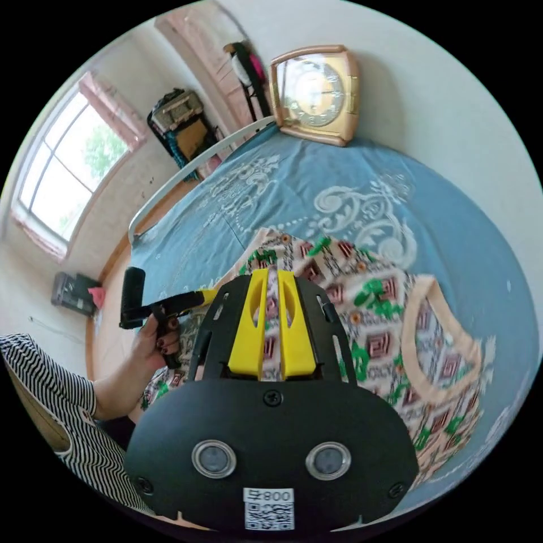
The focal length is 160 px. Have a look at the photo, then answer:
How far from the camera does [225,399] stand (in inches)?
1.70

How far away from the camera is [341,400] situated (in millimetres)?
43

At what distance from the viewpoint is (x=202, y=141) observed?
5.965ft

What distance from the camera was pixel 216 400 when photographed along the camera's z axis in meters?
0.042

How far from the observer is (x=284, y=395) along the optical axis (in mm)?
45

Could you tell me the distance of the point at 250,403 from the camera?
4.3 cm
